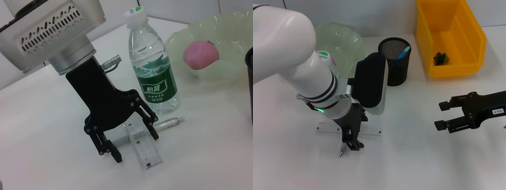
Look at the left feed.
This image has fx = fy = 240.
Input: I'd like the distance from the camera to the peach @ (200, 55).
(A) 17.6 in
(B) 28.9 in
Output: (A)
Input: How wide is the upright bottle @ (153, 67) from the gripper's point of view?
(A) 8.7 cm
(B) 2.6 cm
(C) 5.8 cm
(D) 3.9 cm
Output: (C)
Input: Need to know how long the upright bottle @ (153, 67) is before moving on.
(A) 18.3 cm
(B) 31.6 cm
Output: (A)
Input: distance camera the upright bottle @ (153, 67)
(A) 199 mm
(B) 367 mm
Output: (B)
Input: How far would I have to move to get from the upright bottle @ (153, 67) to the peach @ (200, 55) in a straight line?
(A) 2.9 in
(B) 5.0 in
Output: (B)
